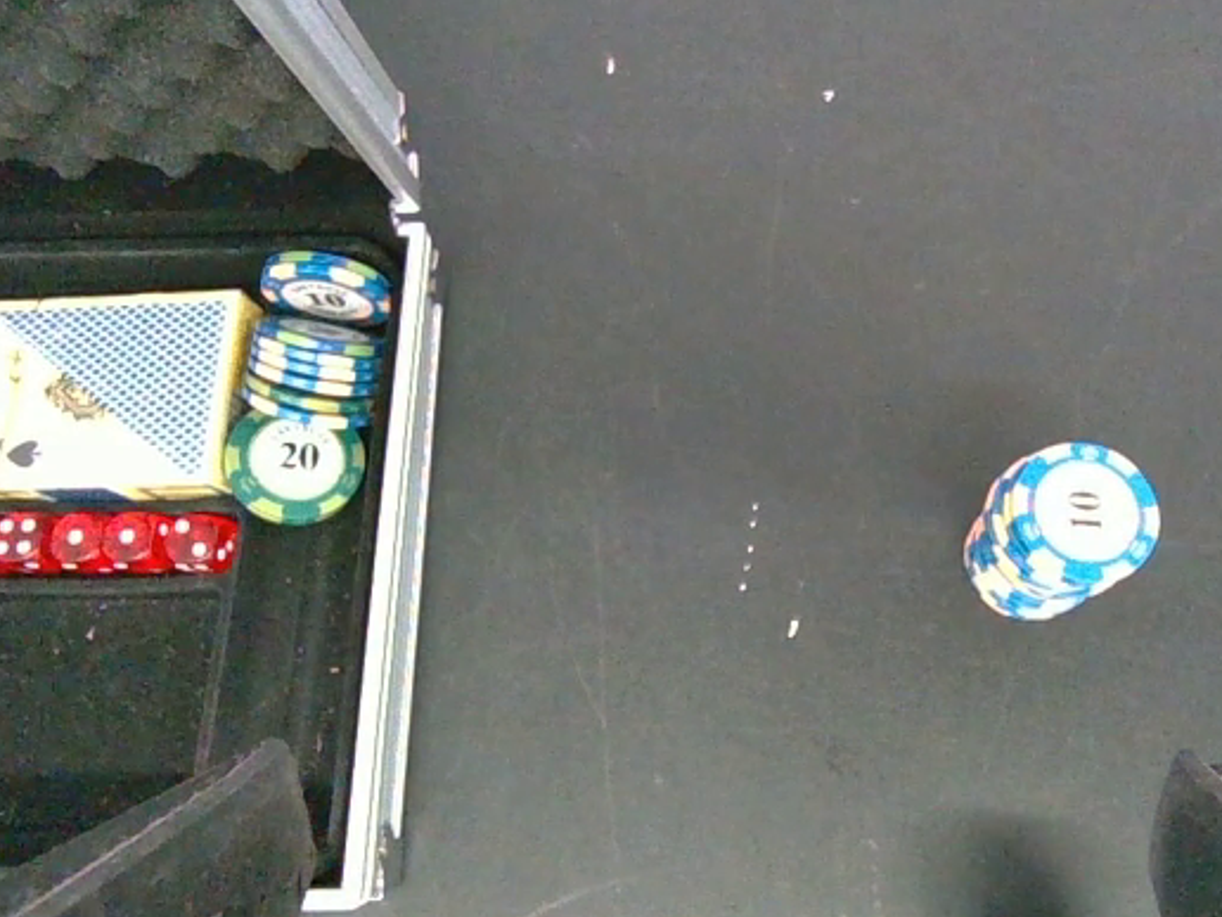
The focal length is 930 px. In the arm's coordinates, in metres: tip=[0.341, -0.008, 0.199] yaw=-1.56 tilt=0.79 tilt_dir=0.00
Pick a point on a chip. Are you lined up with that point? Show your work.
Chip: at (294, 472)
Going straight down, the gripper lands at: (731, 821)
Offset right in the picture ≈ -0.135 m
Offset up in the picture ≈ 0.099 m
Picture right, in the arm's axes = (cos(yaw), sin(yaw)) = (cos(-1.56), sin(-1.56)) = (0.011, -1.000)
Picture up, in the arm's axes = (-sin(yaw), cos(yaw)) = (1.000, 0.011)
Move = offset right * picture right + offset up * picture up = -0.135 * (0.011, -1.000) + 0.099 * (1.000, 0.011) = (0.098, 0.136) m
Target = tip + move = (0.341, -0.008) + (0.098, 0.136) = (0.439, 0.128) m
Length of the move = sqrt(0.098^2 + 0.136^2) = 0.168 m
Lined up (within 0.02 m)? 0.168 >= 0.02, so no
